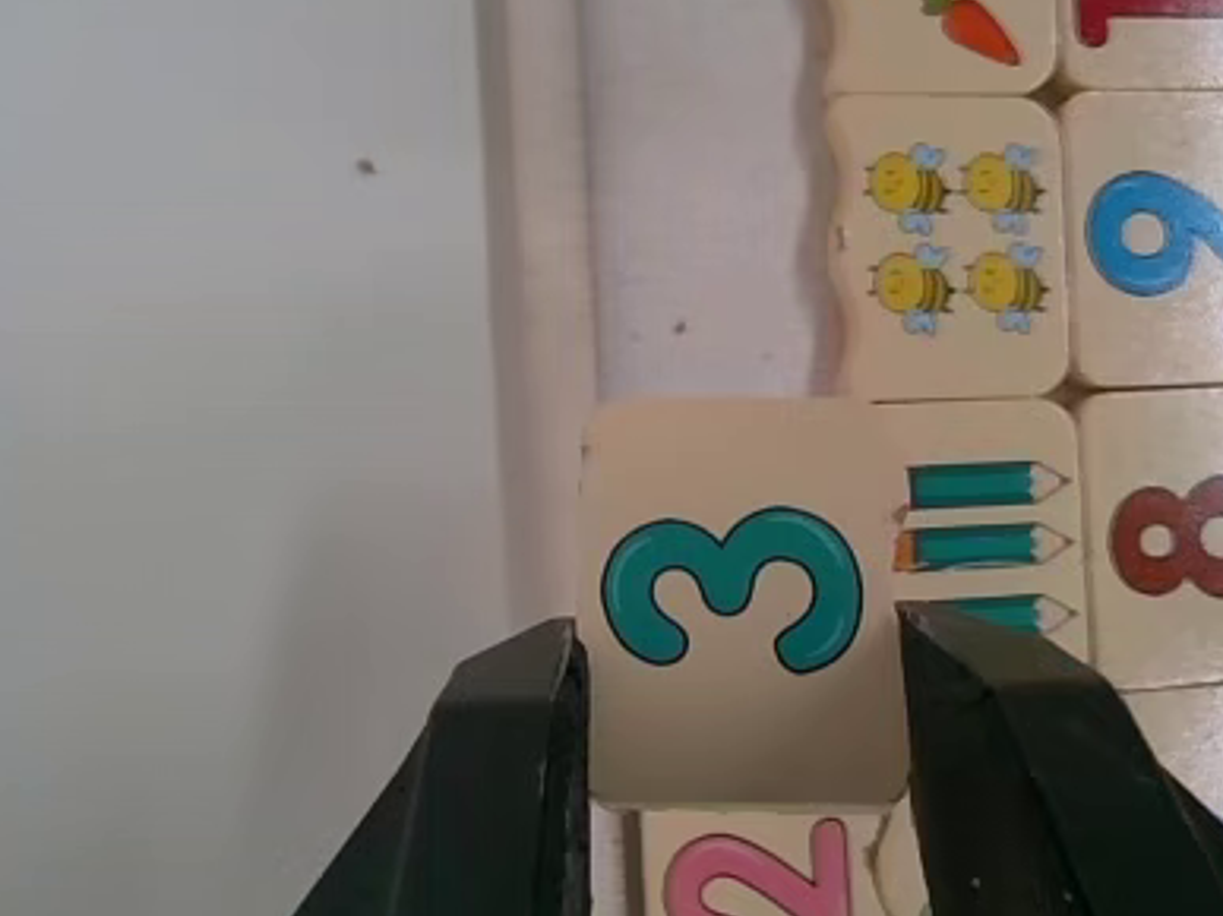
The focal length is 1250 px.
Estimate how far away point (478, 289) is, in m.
0.14
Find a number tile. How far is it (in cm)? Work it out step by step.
Position in the image: (1177, 279)
Opposite edges: (1170, 93), (1182, 383)
Size in the image = √((1182 - 1170)² + (383 - 93)²) = 290 px
True size ≈ 3.5 cm
Depth = focal length · true size / size in the image = 1250 · 3.5 / 290 = 15.1 cm
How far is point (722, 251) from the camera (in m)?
0.14
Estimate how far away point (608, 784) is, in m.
0.10
